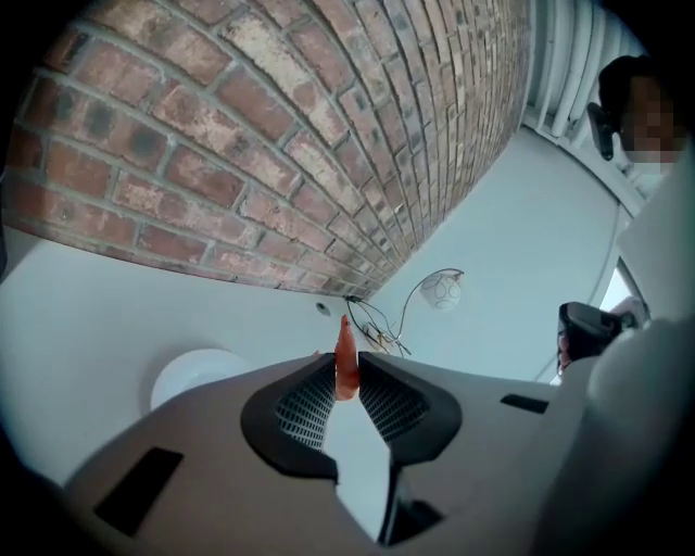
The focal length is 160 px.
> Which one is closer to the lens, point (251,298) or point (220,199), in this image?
point (220,199)
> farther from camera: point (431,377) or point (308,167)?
point (308,167)
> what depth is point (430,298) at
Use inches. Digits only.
19.0
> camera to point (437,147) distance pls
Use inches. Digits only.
14.8
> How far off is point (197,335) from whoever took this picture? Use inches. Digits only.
7.0
